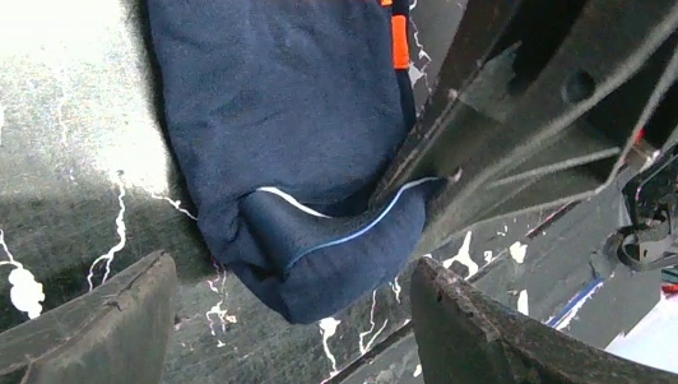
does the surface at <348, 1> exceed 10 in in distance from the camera no
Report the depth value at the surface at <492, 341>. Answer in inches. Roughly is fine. Looks like 3 in.
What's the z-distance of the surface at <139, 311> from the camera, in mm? 112 mm.
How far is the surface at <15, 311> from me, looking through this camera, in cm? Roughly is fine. About 15 cm.
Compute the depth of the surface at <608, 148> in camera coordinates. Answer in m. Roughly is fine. It's roughly 0.19 m from the lens.
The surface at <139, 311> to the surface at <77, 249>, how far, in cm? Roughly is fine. approx 6 cm
